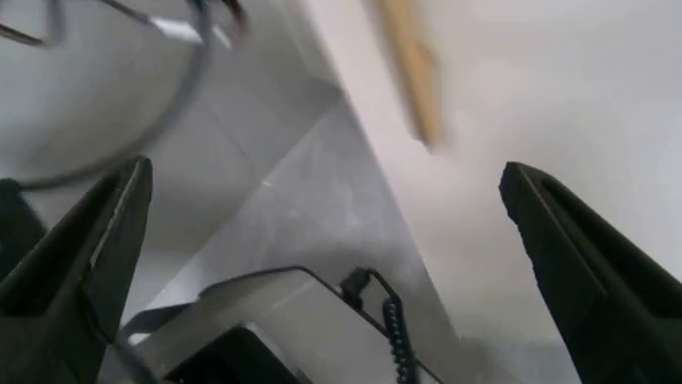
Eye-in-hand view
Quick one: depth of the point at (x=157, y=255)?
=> 90.6 cm
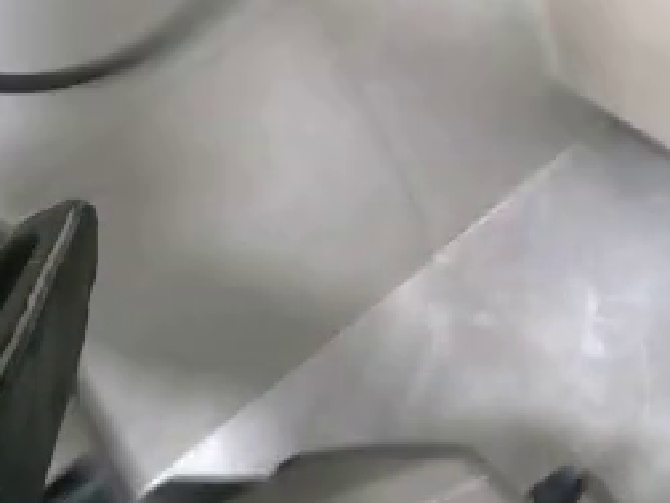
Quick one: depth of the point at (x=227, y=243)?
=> 89.7 cm
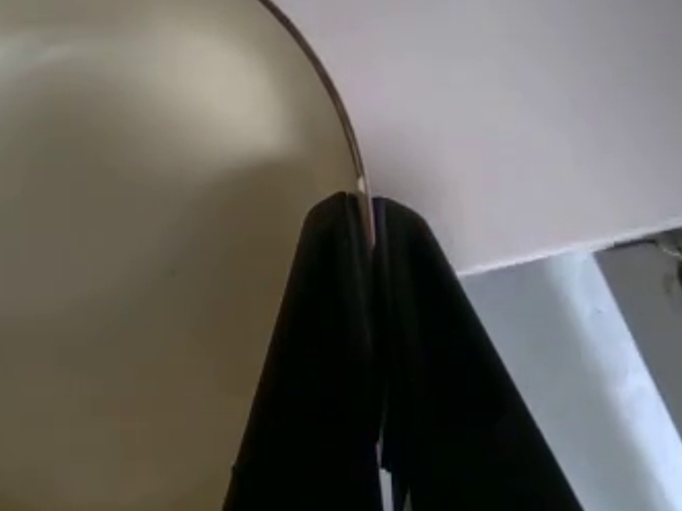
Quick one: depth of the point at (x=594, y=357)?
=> 57.8 cm
